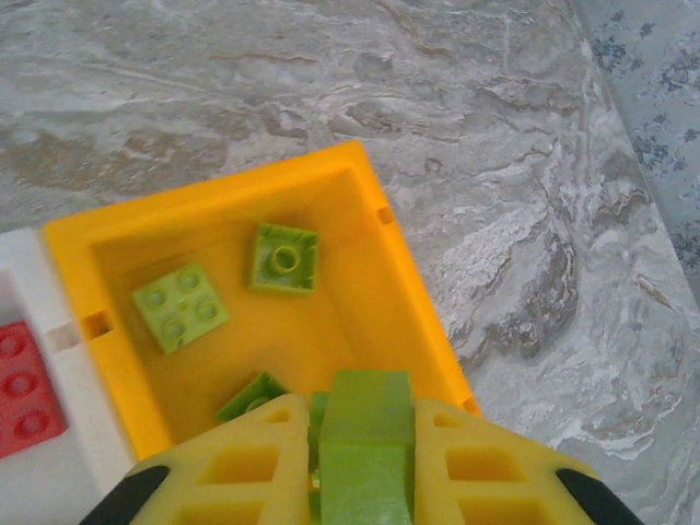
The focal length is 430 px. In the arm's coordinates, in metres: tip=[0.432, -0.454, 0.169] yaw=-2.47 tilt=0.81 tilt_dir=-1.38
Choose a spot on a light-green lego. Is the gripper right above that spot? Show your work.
Light-green lego: at (366, 399)
Going straight down, the gripper lands at: (361, 424)
Error right in the picture ≈ -0.002 m
Error up in the picture ≈ 0.005 m
Picture right, in the arm's axes = (cos(yaw), sin(yaw)) = (cos(-2.47), sin(-2.47)) = (-0.783, -0.622)
Picture up, in the arm's axes = (-sin(yaw), cos(yaw)) = (0.622, -0.783)
Move = error right × picture right + error up × picture up = -0.002 × (-0.783, -0.622) + 0.005 × (0.622, -0.783) = (0.005, -0.003) m
Goal = tip + move = (0.432, -0.454) + (0.005, -0.003) = (0.437, -0.457) m
Distance to move = √(0.005² + (-0.003)²) = 0.006 m
Lined up (within 0.02 m)? 0.006 < 0.02, so yes
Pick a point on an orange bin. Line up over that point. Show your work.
Orange bin: at (407, 287)
Going straight down, the gripper lands at: (361, 424)
Error right in the picture ≈ 0.051 m
Error up in the picture ≈ 0.046 m
Picture right, in the arm's axes = (cos(yaw), sin(yaw)) = (cos(-2.47), sin(-2.47)) = (-0.783, -0.622)
Picture up, in the arm's axes = (-sin(yaw), cos(yaw)) = (0.622, -0.783)
Move = error right × picture right + error up × picture up = 0.051 × (-0.783, -0.622) + 0.046 × (0.622, -0.783) = (-0.011, -0.068) m
Goal = tip + move = (0.432, -0.454) + (-0.011, -0.068) = (0.421, -0.522) m
Distance to move = √((-0.011)² + (-0.068)²) = 0.069 m
Lined up before the move (within 0.02 m)? 0.069 ≥ 0.02, so no
